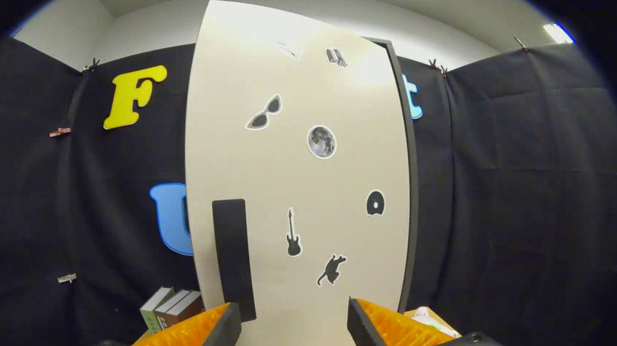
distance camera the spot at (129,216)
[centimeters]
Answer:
The camera is 63.4 centimeters from the spot at (129,216).
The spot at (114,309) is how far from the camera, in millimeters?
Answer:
Somewhere near 558 millimeters.
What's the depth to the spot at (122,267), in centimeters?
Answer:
I'd estimate 59.7 centimeters.
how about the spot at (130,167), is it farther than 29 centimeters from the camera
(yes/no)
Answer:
Yes.
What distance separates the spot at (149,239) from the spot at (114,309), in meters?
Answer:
That's roughly 0.445 meters.
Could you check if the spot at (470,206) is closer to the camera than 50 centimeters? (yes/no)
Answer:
No.
